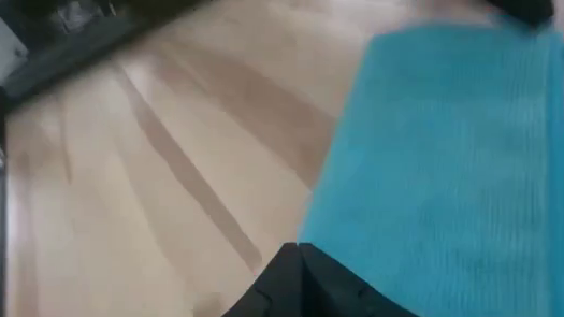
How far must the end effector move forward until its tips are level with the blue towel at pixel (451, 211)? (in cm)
About 3.7 cm.
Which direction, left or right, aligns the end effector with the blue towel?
Right.
